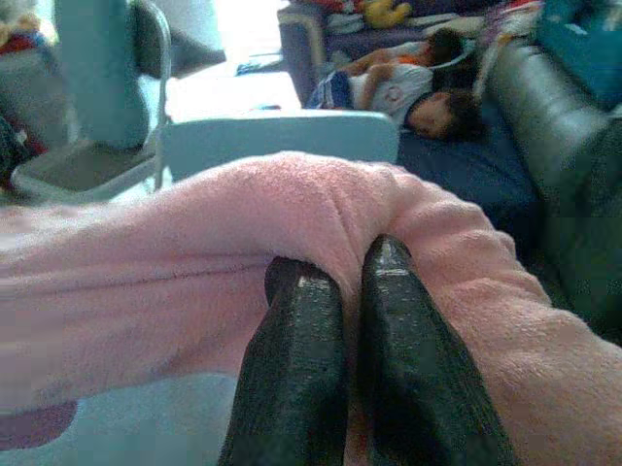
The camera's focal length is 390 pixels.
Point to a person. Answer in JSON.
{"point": [407, 87]}
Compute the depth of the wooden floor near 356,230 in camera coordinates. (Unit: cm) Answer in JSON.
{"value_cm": null}
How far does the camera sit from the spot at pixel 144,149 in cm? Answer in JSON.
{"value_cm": 104.6}
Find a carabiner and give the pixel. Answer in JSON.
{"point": null}
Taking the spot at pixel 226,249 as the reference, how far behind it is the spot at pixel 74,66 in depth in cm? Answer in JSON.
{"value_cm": 91.5}
